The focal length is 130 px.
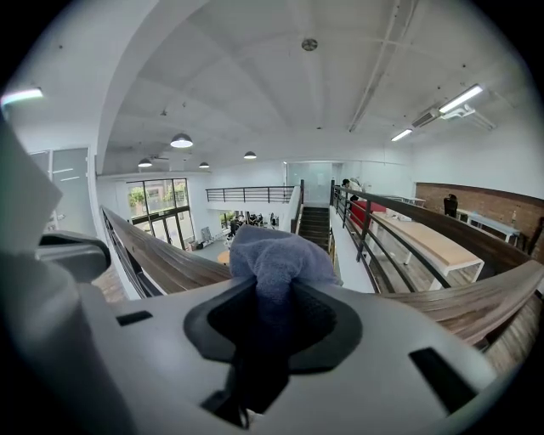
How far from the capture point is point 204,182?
843.4 centimetres

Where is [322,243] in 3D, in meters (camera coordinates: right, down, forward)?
(2.004, 1.095, 4.797)

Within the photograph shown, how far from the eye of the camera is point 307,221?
5.718 metres

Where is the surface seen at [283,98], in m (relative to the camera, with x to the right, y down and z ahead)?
(0.377, -3.670, 3.220)

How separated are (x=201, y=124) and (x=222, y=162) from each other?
3319 mm

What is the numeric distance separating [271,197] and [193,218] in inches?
217.30

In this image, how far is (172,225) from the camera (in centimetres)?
700.2

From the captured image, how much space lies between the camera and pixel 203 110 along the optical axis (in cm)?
324.8

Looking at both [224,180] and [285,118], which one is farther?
[224,180]

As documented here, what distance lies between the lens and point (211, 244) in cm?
891.3

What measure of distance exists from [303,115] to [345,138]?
7.649 ft

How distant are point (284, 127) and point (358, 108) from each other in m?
3.275

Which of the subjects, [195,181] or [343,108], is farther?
[195,181]

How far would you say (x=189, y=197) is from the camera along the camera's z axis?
7.680 meters

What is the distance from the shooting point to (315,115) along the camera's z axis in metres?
4.040

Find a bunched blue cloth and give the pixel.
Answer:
[277,260]

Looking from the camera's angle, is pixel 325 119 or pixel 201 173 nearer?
pixel 325 119

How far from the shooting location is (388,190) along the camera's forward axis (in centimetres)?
465.3
